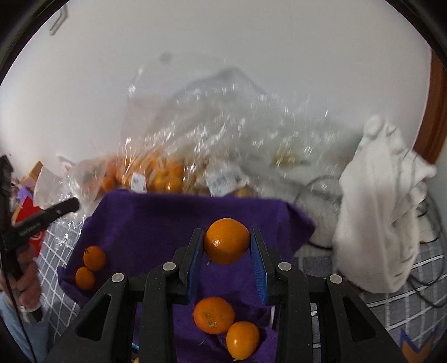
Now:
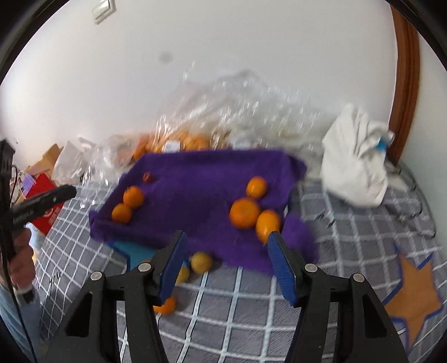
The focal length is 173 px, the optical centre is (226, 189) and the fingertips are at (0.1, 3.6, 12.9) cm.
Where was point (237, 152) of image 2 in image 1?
[217, 199]
